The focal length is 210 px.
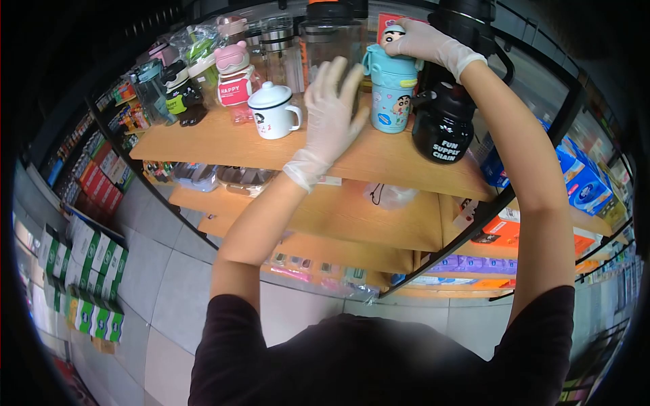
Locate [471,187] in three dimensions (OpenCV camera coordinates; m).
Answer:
(0.263, -0.038, 0.325)

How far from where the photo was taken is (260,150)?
0.395 m

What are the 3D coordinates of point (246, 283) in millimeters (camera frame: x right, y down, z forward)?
(-122, 109, 266)

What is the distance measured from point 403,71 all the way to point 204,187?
26.21 inches

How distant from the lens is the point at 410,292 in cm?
125.7

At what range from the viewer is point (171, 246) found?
1382 mm

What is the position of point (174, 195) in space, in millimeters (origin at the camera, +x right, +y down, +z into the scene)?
(-628, -48, 655)

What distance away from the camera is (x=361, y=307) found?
1.195 meters

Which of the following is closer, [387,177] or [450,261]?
[387,177]

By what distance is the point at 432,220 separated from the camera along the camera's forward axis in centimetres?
59.3

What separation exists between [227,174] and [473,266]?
1.018m

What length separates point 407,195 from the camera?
1.789 feet

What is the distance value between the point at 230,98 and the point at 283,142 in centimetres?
15.2

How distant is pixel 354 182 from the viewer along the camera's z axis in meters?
0.672

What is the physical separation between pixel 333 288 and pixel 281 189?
1.048 meters

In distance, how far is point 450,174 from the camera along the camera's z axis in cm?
33.5

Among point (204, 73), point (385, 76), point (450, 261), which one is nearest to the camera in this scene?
point (385, 76)

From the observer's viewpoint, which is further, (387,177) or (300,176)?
(387,177)

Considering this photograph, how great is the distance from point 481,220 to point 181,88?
0.780 metres

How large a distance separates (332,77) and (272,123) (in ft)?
0.504

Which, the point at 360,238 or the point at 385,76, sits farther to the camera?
the point at 360,238

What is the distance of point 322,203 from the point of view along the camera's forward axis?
65.5cm

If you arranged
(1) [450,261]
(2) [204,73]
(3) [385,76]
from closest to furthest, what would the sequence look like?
(3) [385,76] → (2) [204,73] → (1) [450,261]
